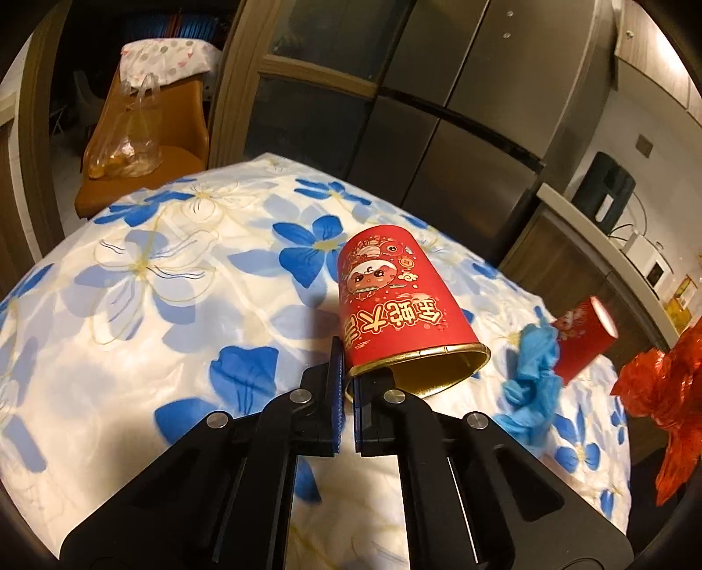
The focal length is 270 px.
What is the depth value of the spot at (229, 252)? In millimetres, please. 184 millimetres from the camera.
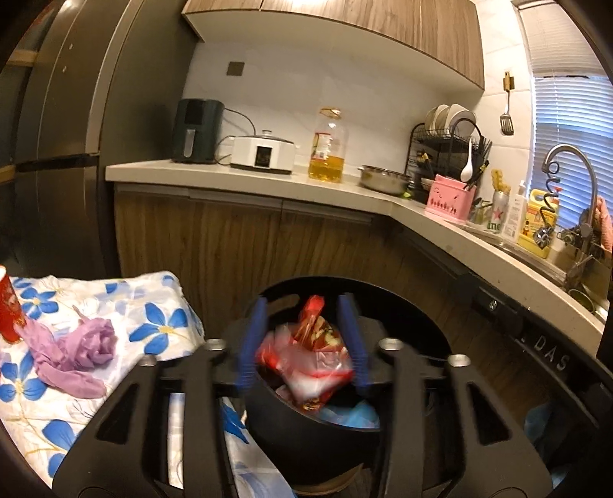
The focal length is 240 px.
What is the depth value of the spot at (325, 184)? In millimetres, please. 768 millimetres from the camera.
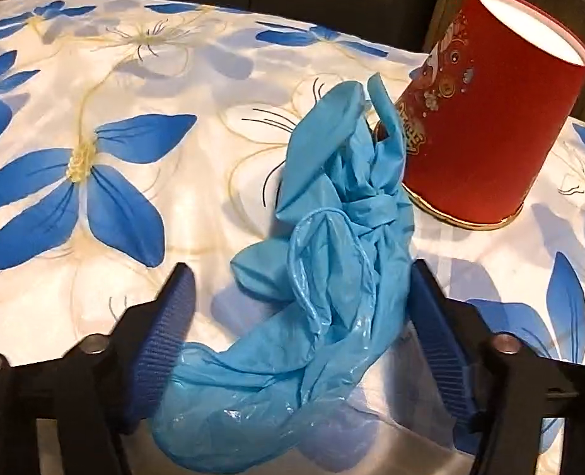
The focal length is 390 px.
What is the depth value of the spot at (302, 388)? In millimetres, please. 94 millimetres from the camera.
